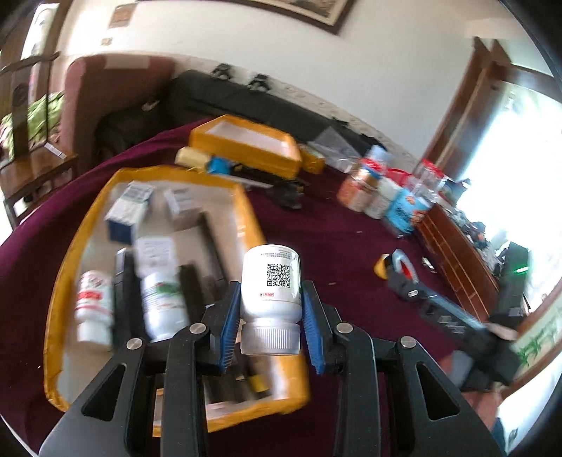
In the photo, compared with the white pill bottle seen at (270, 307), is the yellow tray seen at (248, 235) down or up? up
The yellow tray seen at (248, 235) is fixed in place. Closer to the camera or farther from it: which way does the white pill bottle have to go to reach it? farther
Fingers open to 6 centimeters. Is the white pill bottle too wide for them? nope
